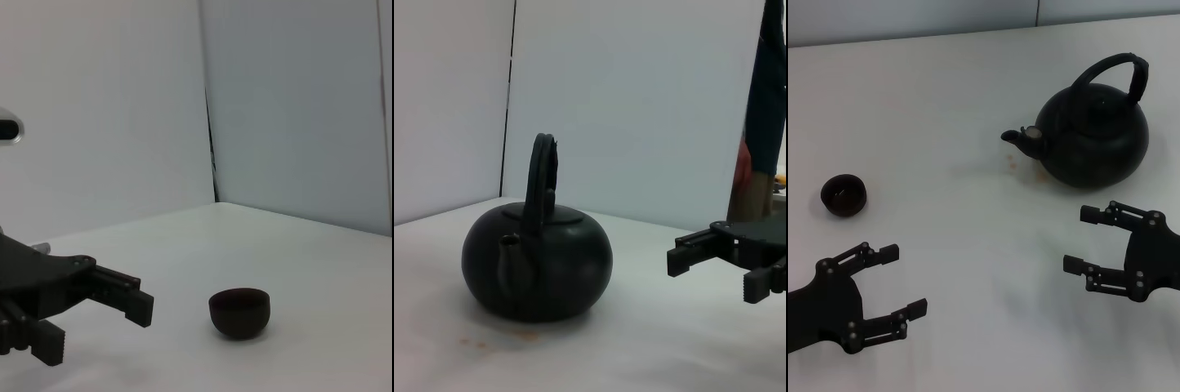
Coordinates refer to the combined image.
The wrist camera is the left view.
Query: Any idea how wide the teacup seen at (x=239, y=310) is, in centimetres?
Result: 4.9 centimetres
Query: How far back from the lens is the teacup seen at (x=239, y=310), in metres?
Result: 0.430 metres
